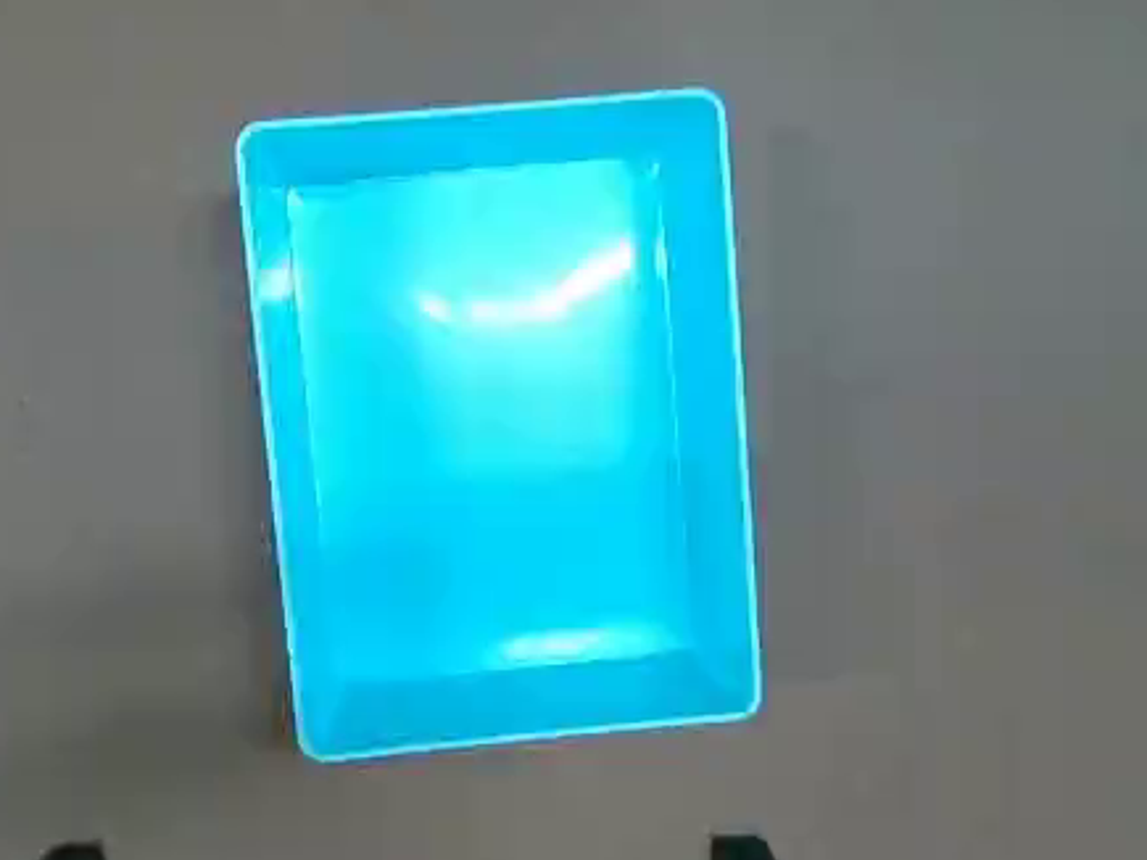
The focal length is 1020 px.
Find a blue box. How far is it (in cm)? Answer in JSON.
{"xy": [491, 288], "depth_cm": 60.8}
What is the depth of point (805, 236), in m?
0.614
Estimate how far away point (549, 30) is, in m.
0.597
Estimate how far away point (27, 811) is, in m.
0.623
